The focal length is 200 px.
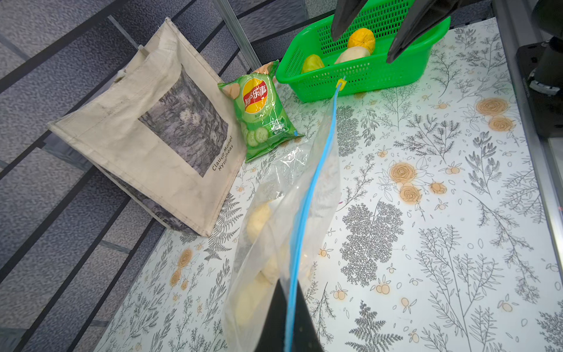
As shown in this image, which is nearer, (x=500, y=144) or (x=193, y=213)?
(x=500, y=144)

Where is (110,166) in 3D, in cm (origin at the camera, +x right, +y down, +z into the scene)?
(-29.2, -1.3, 33.2)

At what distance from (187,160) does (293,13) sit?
57.1cm

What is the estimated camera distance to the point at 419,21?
0.163 metres

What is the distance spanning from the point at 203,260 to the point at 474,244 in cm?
46.0

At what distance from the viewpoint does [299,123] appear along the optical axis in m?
0.539

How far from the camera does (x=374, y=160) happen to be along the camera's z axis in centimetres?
37.7

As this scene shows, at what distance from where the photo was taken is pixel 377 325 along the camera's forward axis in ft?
0.818

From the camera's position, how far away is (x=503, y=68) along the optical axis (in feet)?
1.183

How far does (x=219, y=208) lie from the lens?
48.2 cm

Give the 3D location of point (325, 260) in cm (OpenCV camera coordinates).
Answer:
(6.6, 12.9, 31.8)

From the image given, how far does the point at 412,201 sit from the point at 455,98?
0.721 ft

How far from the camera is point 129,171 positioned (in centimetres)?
34.9

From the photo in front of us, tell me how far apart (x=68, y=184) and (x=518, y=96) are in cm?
85.7

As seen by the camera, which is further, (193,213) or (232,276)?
(193,213)

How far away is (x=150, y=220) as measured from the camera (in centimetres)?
55.1

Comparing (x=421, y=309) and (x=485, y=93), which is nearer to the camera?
(x=421, y=309)
